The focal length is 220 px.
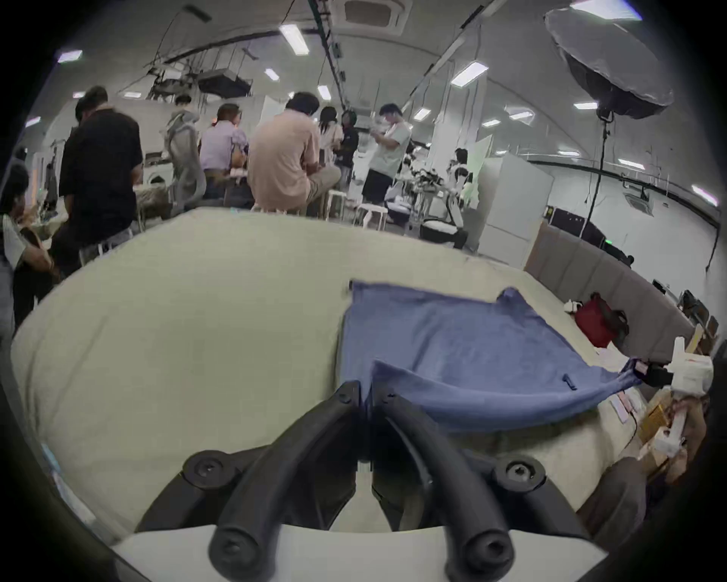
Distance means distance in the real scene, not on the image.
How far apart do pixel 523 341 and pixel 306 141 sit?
4.605 feet

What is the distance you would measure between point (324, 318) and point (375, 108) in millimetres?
8102

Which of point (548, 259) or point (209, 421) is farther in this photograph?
point (548, 259)

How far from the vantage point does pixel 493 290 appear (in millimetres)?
690

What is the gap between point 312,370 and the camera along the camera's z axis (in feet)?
0.876

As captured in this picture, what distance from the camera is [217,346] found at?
0.251 metres

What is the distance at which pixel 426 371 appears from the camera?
11.74 inches

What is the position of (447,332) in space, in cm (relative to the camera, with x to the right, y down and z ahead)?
(16.3, 7.9, 39.5)

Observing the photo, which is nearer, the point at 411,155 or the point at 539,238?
the point at 539,238

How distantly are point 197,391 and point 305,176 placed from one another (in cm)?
132.0

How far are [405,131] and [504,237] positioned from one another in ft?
7.239

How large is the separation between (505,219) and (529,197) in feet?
1.877

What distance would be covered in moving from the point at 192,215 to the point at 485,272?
54.01 inches

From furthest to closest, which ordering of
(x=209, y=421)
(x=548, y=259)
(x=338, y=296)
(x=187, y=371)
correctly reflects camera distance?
(x=548, y=259), (x=338, y=296), (x=187, y=371), (x=209, y=421)

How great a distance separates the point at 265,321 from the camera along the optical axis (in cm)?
32.5

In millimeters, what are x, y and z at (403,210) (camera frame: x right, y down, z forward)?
(691, -1430, 3610)

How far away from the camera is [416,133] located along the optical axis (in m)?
5.573

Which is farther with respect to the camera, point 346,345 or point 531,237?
point 531,237

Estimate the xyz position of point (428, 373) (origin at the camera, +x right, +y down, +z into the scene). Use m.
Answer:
(0.094, 0.121, 0.295)

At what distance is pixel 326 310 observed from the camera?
1.273 ft

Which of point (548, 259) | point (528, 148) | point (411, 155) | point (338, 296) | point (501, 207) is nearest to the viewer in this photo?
point (338, 296)

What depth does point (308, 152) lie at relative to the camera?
3.685 feet

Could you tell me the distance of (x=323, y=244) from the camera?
688 mm
